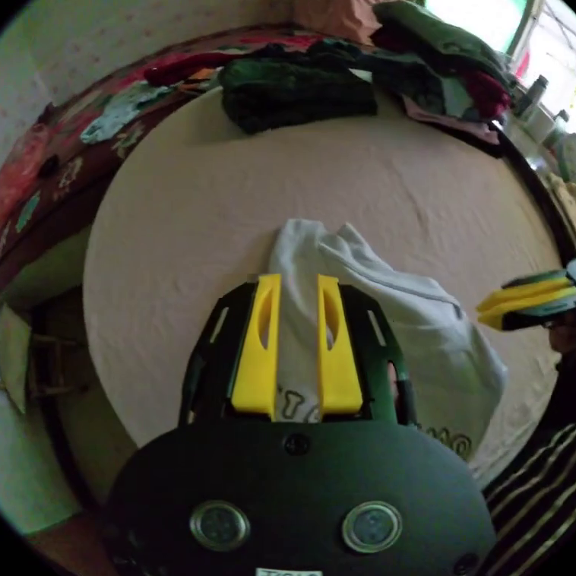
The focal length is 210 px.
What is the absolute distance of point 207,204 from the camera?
10.44 inches

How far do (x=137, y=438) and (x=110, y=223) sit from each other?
30.9 cm

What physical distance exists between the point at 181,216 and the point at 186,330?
0.15 meters

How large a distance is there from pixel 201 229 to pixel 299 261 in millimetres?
132

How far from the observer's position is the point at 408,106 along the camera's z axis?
308 millimetres

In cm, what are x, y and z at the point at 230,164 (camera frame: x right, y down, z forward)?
(-8.9, -18.6, 28.6)

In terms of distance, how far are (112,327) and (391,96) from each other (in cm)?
71.9

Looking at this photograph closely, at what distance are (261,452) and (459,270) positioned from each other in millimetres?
312

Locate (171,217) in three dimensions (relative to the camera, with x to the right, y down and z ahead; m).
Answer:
(-0.162, -0.095, 0.261)

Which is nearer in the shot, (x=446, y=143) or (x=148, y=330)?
(x=148, y=330)

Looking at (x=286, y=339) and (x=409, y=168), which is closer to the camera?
(x=286, y=339)

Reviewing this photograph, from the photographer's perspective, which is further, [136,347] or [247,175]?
[247,175]

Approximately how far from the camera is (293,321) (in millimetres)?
212

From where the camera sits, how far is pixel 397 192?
27.2 cm

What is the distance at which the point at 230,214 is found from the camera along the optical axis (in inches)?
10.24

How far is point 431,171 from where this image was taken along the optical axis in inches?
11.35

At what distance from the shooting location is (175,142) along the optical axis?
0.31 m

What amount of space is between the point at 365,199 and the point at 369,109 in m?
0.24

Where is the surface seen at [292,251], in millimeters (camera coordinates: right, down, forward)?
(5, -42, 245)

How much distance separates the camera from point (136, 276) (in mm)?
237

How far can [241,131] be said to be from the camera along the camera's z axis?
31.0 cm
